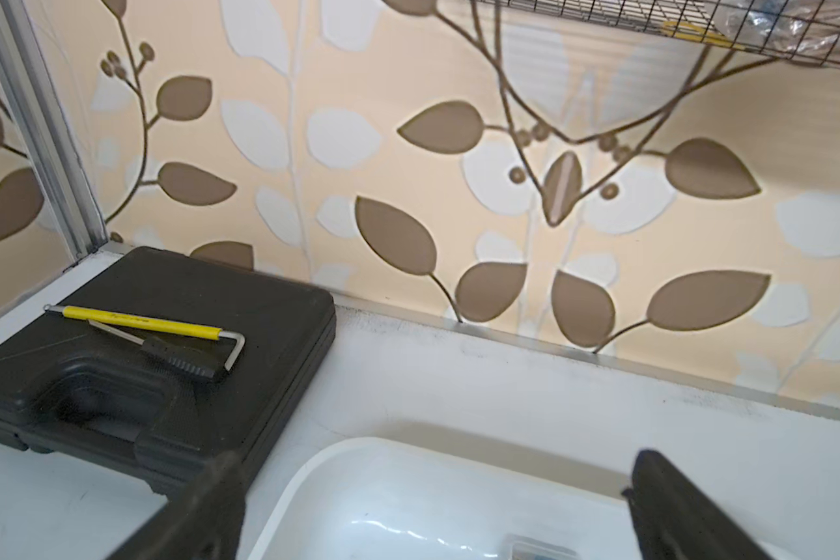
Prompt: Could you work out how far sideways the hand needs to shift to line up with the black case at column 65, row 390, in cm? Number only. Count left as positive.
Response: +30.7

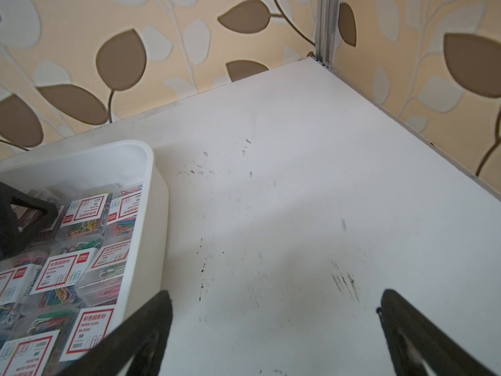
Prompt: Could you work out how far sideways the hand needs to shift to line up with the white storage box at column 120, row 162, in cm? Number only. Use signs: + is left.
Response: +21.0

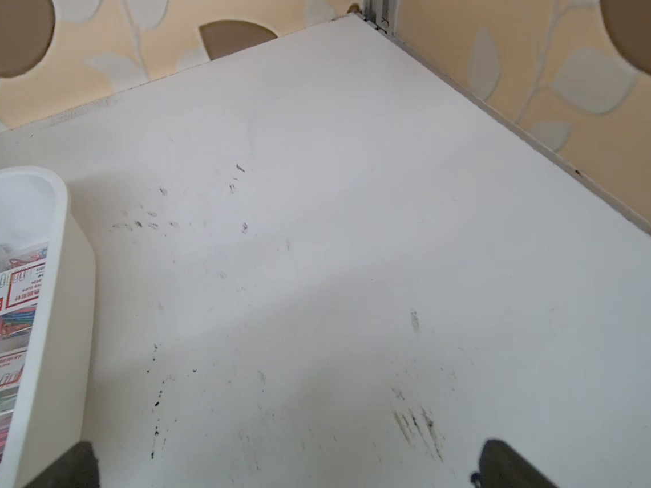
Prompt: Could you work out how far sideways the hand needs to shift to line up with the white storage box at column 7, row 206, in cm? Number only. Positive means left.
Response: +20.7

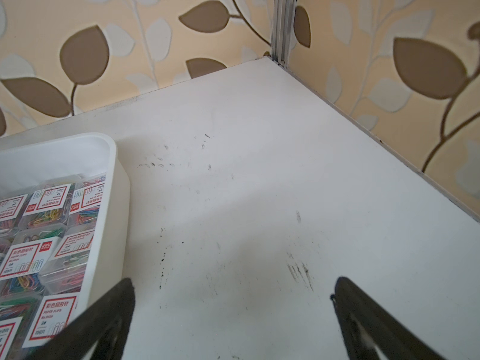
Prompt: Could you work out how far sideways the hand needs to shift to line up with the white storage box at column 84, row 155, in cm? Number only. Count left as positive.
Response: +20.8

